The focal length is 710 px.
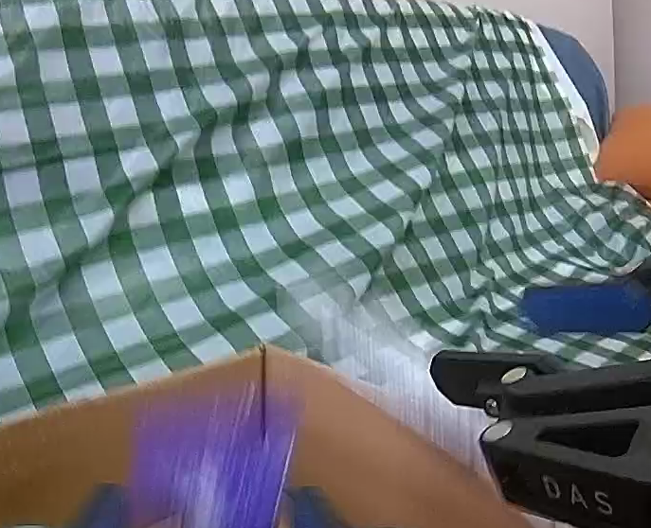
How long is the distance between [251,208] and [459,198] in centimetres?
37.2

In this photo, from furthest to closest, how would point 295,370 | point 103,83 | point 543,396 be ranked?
point 103,83 > point 295,370 > point 543,396

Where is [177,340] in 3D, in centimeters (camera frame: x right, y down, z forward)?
(-13.8, 7.1, 65.0)

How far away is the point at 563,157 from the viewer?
4.198 ft

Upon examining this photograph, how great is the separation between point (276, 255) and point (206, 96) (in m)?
0.19

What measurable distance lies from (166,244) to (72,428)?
347mm

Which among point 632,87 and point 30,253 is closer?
point 30,253

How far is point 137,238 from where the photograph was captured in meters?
0.69

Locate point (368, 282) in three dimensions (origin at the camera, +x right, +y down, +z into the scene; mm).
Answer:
(45, 19, 742)

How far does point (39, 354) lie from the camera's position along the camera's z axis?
59.6cm

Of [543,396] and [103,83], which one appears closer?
[543,396]

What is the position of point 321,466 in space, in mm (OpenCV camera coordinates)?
(-1, 130, 445)

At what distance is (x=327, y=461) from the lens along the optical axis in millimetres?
440

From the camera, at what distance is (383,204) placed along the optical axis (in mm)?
842

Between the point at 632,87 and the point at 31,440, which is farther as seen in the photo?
the point at 632,87

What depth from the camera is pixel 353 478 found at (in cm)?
42.5

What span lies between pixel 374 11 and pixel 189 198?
1.511 feet

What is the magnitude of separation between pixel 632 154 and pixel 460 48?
0.44m

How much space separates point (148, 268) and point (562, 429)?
58.3 centimetres

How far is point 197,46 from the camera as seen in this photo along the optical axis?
0.77 meters

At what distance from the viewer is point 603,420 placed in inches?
5.54

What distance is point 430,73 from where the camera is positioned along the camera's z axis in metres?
1.05

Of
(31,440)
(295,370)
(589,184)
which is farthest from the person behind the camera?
(589,184)
